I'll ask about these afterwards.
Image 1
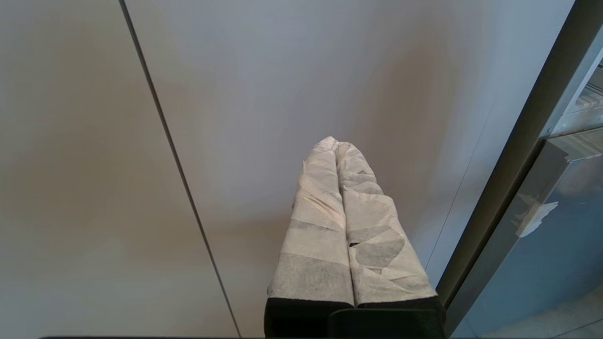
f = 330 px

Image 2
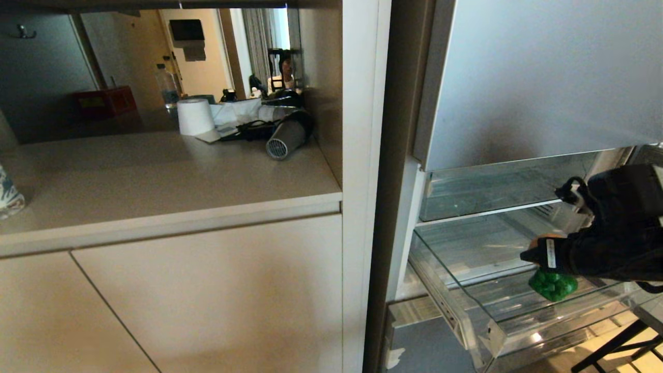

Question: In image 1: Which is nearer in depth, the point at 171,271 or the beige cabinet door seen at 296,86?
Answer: the beige cabinet door seen at 296,86

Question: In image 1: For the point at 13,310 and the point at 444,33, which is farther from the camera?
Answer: the point at 13,310

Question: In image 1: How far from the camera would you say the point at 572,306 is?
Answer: 1125 mm

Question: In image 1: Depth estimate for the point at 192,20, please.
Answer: 300 mm

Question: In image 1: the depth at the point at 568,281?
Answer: 934 mm

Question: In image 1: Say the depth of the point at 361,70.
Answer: 384 mm

